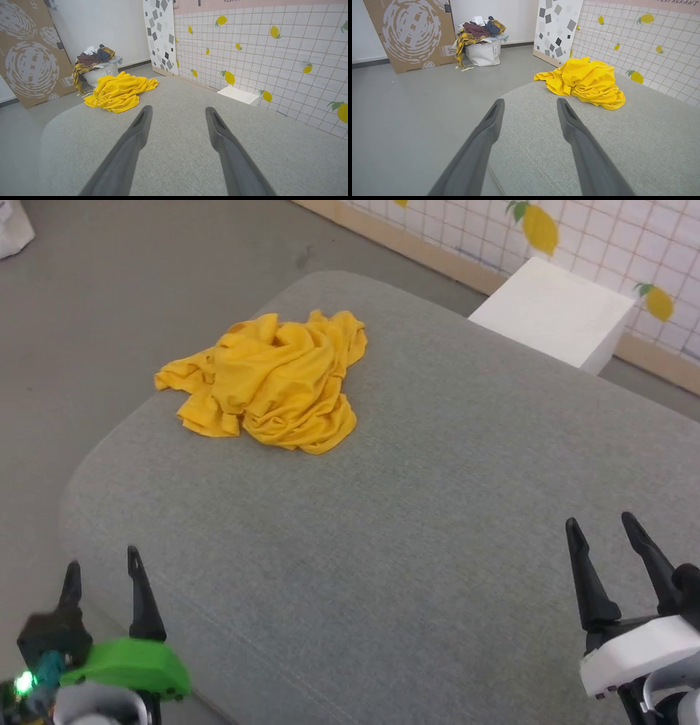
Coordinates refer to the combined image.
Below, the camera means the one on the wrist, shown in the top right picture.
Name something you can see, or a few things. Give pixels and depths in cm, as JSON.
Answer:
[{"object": "leaning cardboard sheet", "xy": [409, 33], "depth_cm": 98.6}, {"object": "white basket", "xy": [482, 51], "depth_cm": 121.6}]

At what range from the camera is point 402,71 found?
1.109 metres

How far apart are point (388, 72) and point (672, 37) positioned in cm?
208.6

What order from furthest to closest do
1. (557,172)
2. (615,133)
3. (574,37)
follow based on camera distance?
(574,37), (615,133), (557,172)

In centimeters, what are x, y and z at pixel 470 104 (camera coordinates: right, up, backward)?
(-36.2, -7.9, -87.6)

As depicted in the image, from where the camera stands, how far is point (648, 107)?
0.335 m

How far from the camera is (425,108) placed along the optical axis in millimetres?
812

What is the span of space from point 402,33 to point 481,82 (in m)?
0.690

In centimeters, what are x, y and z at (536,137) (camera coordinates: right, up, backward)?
(2.3, -8.9, -26.8)

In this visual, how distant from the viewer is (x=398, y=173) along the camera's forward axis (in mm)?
501

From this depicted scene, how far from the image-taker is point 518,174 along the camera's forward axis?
0.222 meters

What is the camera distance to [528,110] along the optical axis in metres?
0.328

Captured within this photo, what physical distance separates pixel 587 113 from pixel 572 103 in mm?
44

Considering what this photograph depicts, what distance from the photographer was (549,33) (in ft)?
4.411

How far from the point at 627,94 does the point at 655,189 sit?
0.876 feet

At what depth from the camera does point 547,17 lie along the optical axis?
1300mm

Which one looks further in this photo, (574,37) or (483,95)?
(574,37)

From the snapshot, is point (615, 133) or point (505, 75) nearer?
point (615, 133)
